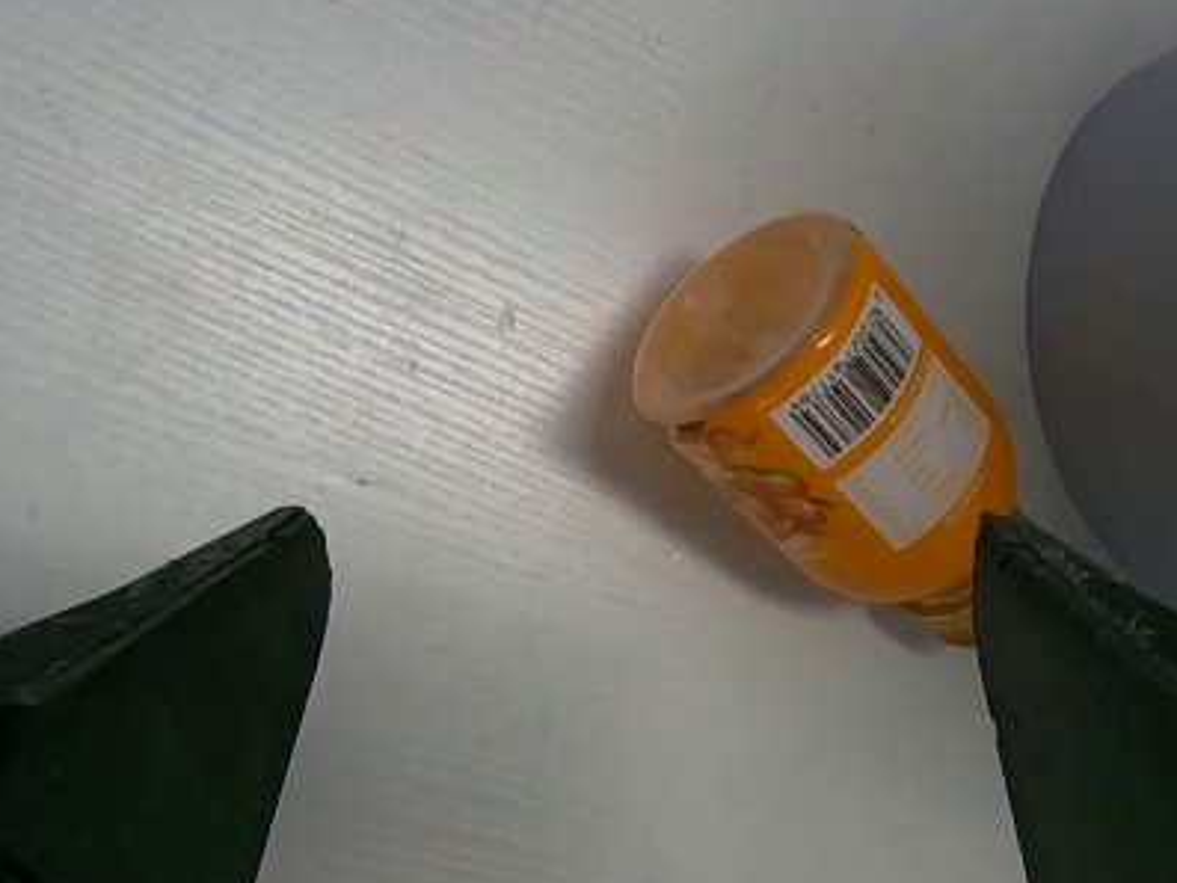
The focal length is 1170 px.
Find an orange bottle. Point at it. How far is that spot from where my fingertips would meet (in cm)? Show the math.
Where the fingertips would meet: at (644, 539), depth ≈ 14.9 cm
Orange bottle: at (798, 374), depth ≈ 23.4 cm
Forward = object depth - fingertip depth = 23.4 - 14.9 = 8.5 cm
Right of the fingertips ≈ 2.8 cm
Down from the fingertips ≈ -2.3 cm
Distance = √(forward² + right² + down²) = √(8.5² + 2.8² + (-2.3)²) = 9.2 cm
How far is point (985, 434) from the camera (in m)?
0.26
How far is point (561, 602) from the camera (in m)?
0.28
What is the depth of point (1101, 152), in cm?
33.9
